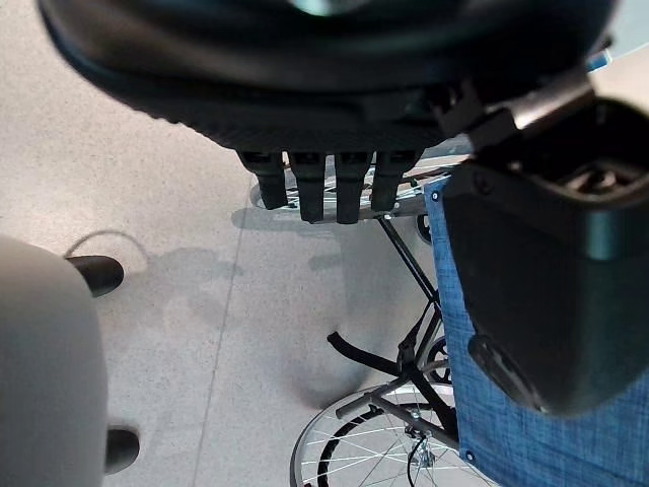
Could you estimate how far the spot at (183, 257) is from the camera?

60.1 centimeters

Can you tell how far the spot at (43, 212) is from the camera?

51.4 centimeters

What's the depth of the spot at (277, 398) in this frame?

71.3 centimeters

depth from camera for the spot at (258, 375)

68.9 centimeters

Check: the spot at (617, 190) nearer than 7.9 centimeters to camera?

yep

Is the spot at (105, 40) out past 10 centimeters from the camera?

nope

